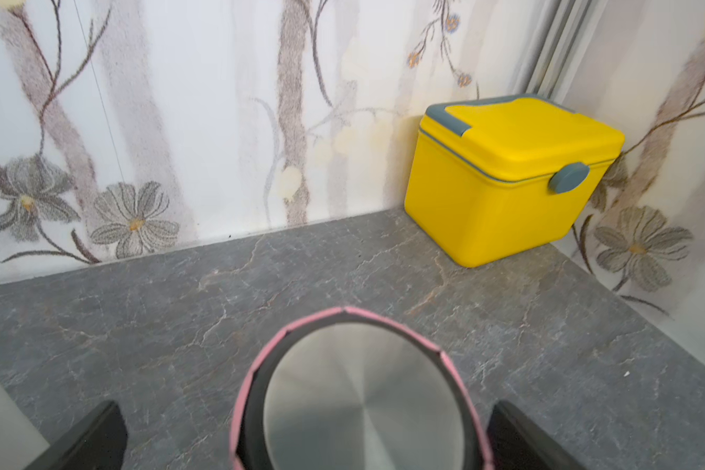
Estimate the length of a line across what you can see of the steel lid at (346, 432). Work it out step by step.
True size ≈ 4.7 cm
Opposite edges: (264, 440), (464, 422)
Size in the image = sqrt((464 - 264)^2 + (440 - 422)^2) = 201 px
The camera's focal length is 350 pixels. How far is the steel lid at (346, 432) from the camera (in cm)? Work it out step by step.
Depth = focal length * true size / size in the image = 350 * 4.7 / 201 = 8.2 cm
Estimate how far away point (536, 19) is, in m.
0.495
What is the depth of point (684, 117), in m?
0.410
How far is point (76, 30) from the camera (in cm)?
32.6
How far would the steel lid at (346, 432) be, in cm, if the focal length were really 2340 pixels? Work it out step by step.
Depth = focal length * true size / size in the image = 2340 * 4.7 / 201 = 54.7 cm
